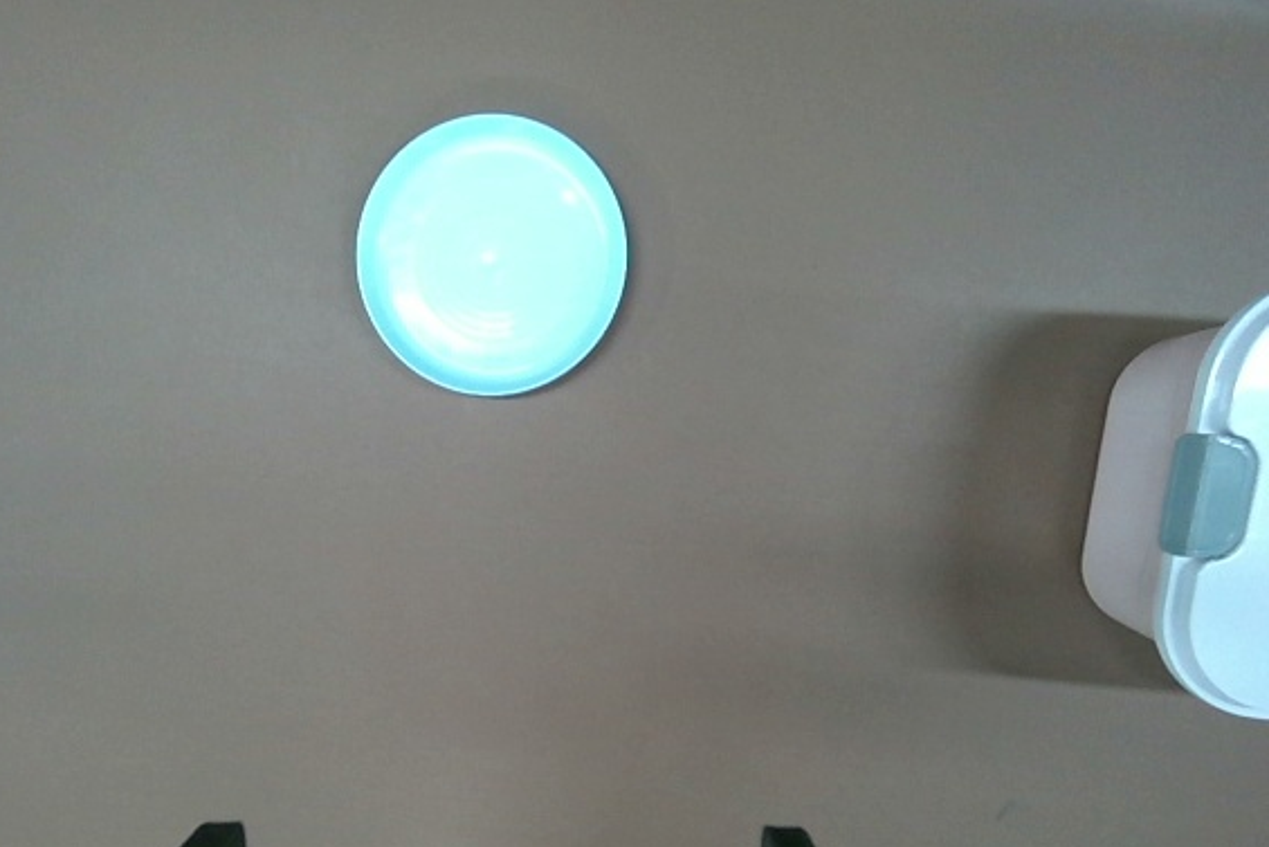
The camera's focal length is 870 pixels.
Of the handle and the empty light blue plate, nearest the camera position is the handle.
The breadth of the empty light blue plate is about 18.7 cm.
